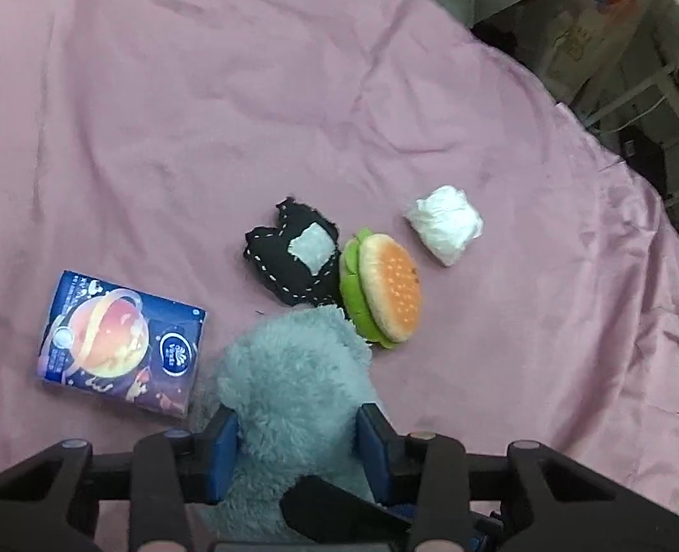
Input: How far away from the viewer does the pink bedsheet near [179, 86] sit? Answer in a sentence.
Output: The depth is 265 millimeters.
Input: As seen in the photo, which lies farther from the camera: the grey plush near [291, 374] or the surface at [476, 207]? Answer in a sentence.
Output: The surface at [476, 207] is the farther one.
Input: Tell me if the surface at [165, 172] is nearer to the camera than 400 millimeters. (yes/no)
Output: yes
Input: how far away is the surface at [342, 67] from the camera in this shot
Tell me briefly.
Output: Roughly 330 millimeters from the viewpoint.
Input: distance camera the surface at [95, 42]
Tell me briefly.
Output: About 246 millimeters from the camera.
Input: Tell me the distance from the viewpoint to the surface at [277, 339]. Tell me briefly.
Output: Around 152 millimeters.
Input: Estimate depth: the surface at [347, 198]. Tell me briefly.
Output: Maybe 293 millimeters.
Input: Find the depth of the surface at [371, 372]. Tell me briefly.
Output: Around 259 millimeters.
